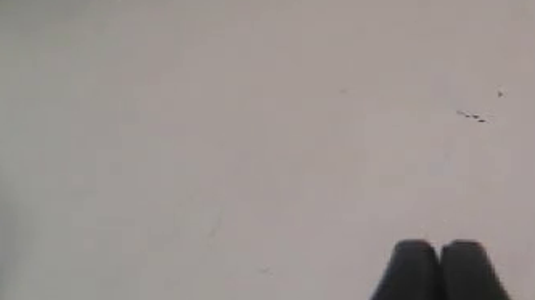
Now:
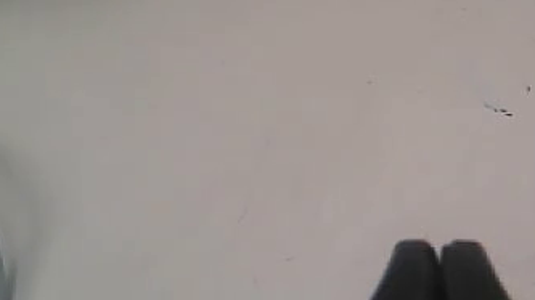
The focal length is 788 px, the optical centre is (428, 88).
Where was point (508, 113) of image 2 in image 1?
[481, 117]
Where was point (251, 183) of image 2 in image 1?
[226, 195]
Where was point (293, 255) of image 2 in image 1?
[269, 266]
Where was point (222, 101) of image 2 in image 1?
[194, 114]
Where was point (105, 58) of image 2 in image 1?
[74, 74]
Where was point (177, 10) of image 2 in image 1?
[147, 23]
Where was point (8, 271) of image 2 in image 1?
out of view
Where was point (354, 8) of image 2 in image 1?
[325, 18]
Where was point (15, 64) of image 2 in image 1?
out of view
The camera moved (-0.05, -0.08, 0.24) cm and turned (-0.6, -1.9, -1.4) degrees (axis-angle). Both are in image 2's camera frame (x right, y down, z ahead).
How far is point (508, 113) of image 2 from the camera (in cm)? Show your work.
Same point in image 1: (481, 117)
Lens distortion: small
Without the rotation = (481, 117) rotated by (0.6, 1.9, 1.4) degrees = (507, 110)
Disparity in y = 110 - 113 = -3 px, too small to triangulate
Estimated depth: about 29.2 cm
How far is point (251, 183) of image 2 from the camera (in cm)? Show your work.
Same point in image 1: (226, 195)
Lens distortion: small
Without the rotation = (226, 195) rotated by (0.6, 1.9, 1.4) degrees = (251, 181)
Disparity in y = 181 - 183 = -2 px, too small to triangulate
Estimated depth: about 29.6 cm
